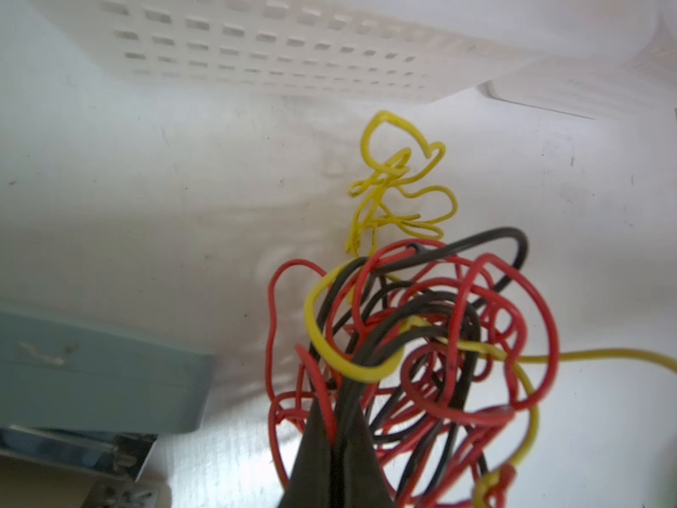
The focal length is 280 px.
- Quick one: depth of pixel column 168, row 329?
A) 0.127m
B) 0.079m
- A
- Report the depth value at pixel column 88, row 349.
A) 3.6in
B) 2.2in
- A
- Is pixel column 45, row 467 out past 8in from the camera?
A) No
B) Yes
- A
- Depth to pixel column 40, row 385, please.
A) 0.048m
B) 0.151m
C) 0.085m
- C
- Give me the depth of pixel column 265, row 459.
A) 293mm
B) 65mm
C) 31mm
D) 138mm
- D
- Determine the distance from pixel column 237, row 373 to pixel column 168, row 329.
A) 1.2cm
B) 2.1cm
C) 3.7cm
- C
